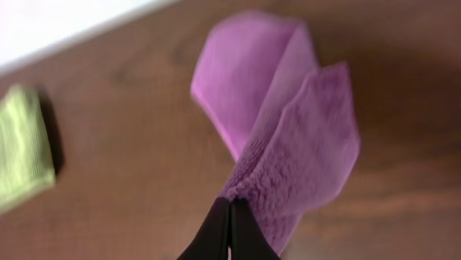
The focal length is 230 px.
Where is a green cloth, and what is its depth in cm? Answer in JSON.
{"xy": [26, 161], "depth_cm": 30.3}
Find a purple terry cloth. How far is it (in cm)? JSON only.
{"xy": [238, 84], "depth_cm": 28.2}
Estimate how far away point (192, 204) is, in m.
0.257
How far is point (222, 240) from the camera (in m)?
0.063
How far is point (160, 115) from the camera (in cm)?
30.1
